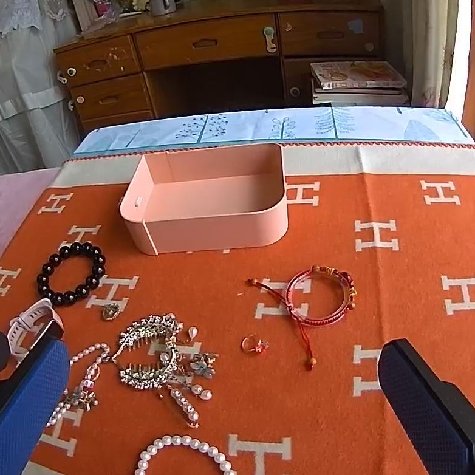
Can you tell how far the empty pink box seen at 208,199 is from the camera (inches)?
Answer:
17.8
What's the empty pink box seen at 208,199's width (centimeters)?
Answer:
18.8
